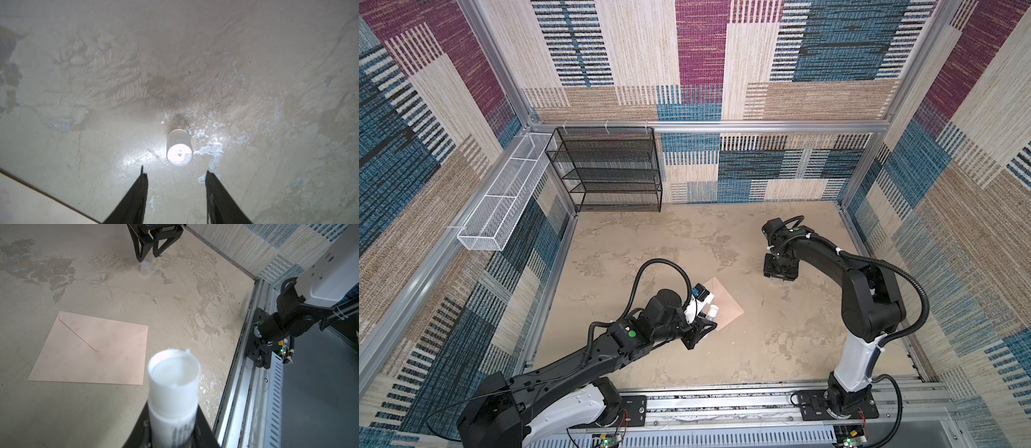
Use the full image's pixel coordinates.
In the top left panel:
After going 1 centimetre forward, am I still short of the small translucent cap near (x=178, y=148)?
Yes.
